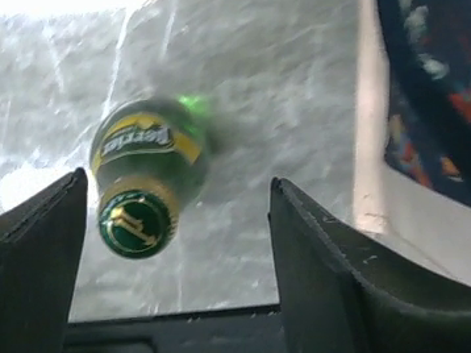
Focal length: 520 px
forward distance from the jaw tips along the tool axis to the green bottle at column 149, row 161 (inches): 1.9
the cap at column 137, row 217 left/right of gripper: left
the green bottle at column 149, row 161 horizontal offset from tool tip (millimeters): left 16
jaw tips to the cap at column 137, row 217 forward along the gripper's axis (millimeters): 6
